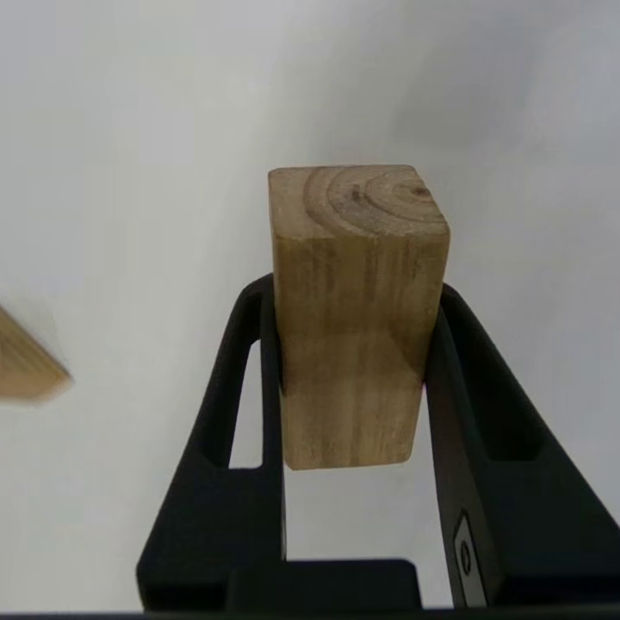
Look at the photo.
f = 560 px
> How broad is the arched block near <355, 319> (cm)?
2.8 cm
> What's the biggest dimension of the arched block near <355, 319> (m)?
0.063 m
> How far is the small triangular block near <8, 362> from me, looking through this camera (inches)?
9.0 in
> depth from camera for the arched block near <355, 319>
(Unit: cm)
9.8 cm
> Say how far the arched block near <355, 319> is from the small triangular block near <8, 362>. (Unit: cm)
18.8 cm
